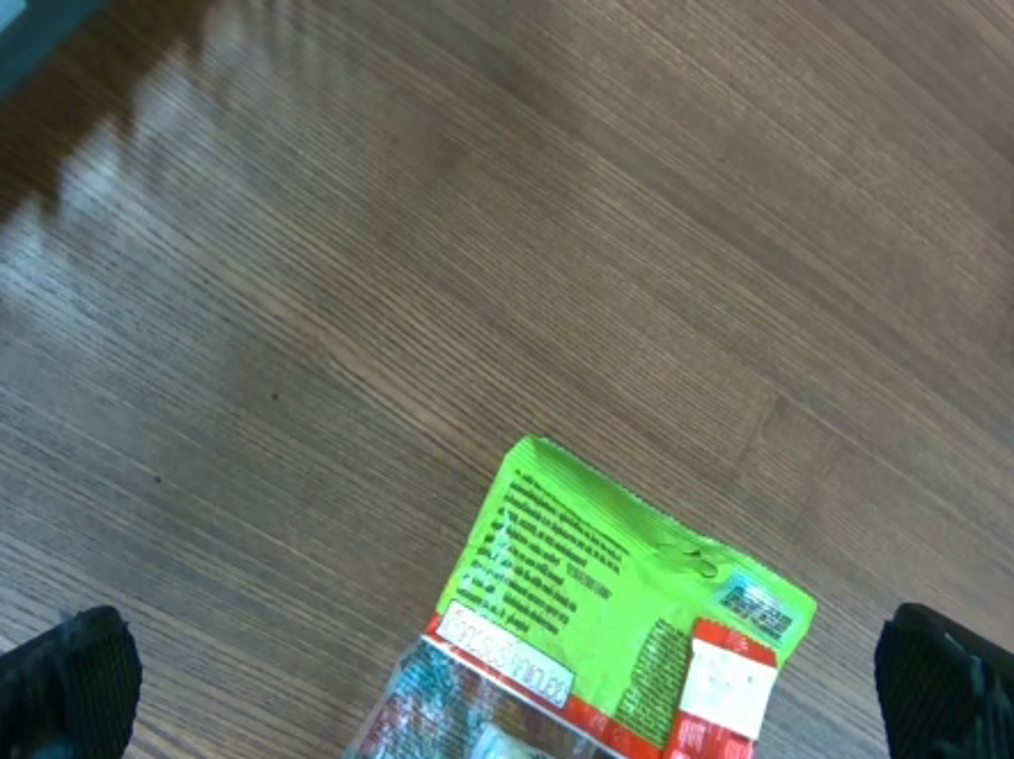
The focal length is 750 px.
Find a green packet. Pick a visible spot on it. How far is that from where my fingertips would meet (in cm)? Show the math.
Where the fingertips would meet: at (503, 648), depth ~ 9.5 cm
Green packet: at (588, 578), depth ~ 25.3 cm
Ahead = object depth - fingertip depth = 25.3 - 9.5 = 15.8 cm
Right of the fingertips ~ 2.7 cm
Down from the fingertips ~ 3.2 cm
Straight-line distance = sqrt(ahead**2 + right**2 + down**2) = sqrt(15.8**2 + 2.7**2 + 3.2**2) = 16.3 cm
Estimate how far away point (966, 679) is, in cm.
7.7
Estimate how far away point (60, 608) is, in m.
0.22
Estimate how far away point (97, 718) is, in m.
0.09
